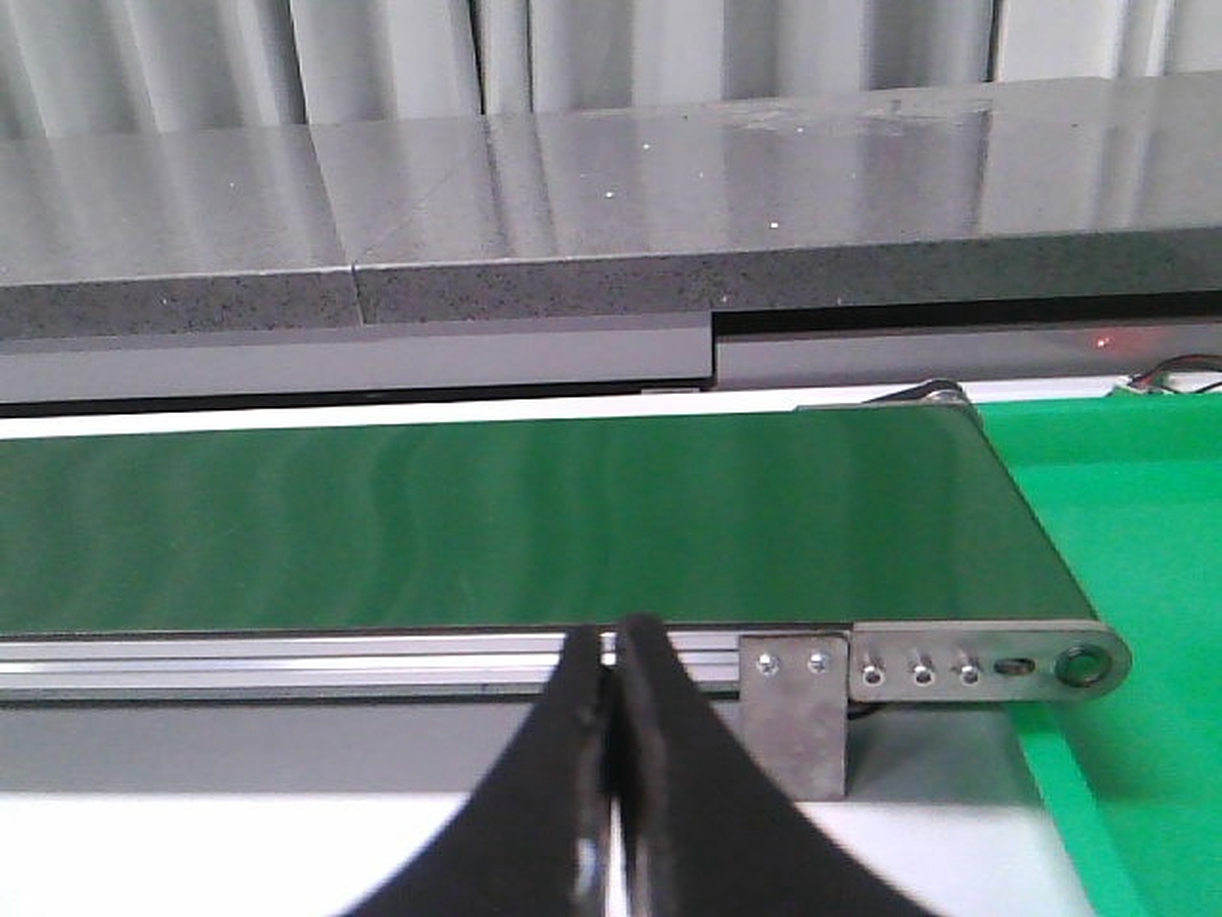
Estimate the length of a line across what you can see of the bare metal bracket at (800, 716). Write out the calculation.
True size ≈ 3.3 cm
Endpoints: (741, 716), (846, 716)
Size in the image = 846 - 741 = 105 px
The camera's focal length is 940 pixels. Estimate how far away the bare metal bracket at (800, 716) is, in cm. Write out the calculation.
Distance = focal length * true size / size in the image = 940 * 3.3 / 105 = 29.5 cm
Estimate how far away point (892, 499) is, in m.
0.355
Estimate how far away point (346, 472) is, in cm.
40.2
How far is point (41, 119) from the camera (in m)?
1.199
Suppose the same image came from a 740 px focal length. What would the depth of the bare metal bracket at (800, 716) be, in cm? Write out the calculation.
Distance = focal length * true size / size in the image = 740 * 3.3 / 105 = 23.3 cm
